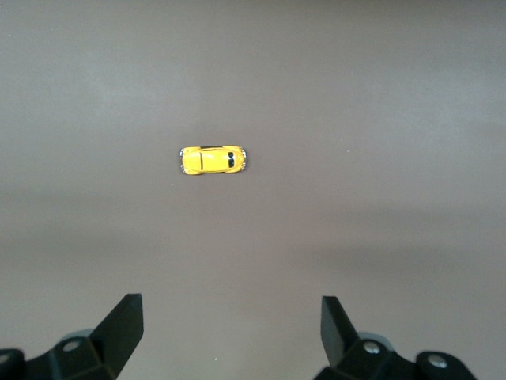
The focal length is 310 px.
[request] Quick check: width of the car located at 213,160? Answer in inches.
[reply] 1.7 in
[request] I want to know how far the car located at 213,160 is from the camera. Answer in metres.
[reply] 0.509 m
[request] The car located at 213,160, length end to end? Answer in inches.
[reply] 4.3 in
